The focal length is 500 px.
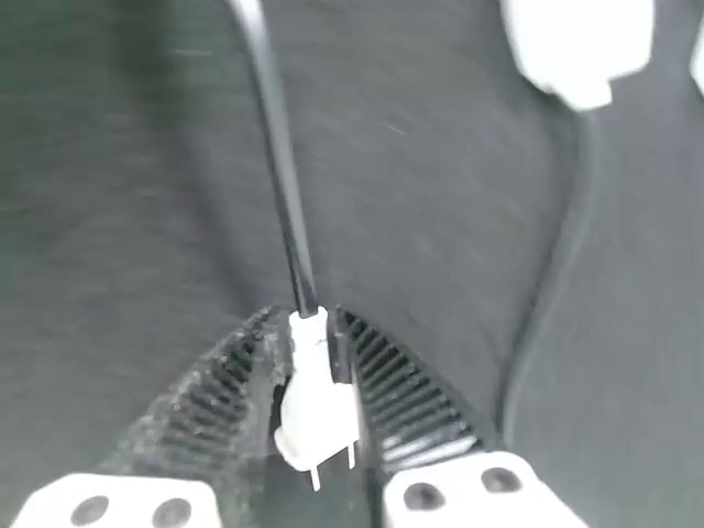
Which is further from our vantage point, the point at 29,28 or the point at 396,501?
the point at 29,28

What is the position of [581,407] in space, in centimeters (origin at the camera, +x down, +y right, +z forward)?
(5.5, 8.7, 18.5)

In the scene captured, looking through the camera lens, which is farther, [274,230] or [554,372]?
[554,372]

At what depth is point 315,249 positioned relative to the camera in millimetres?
131

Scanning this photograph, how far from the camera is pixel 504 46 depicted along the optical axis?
0.146m

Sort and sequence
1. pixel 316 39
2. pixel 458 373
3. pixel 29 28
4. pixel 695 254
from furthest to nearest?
pixel 695 254 → pixel 458 373 → pixel 316 39 → pixel 29 28

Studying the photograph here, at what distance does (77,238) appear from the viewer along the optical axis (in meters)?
0.108

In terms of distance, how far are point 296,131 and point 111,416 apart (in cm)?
8.1

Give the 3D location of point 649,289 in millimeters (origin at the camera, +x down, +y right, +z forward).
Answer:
(13, 116, 191)

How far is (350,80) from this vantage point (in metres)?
0.128

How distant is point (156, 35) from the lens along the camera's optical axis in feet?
0.355

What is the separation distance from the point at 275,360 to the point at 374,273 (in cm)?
4.1

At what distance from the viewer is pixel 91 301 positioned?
111 mm

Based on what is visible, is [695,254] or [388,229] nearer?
[388,229]

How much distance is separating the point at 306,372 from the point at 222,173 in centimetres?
5.1

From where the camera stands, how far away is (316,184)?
0.422 feet

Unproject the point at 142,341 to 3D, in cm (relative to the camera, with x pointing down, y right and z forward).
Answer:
(2.0, -4.7, 11.7)

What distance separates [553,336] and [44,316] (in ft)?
0.499

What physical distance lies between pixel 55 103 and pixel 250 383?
70 mm

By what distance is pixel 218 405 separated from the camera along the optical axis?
0.094m

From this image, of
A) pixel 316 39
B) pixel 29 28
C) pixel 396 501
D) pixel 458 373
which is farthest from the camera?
pixel 458 373

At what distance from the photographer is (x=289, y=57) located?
0.397ft

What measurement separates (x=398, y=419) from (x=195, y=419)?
0.120 ft
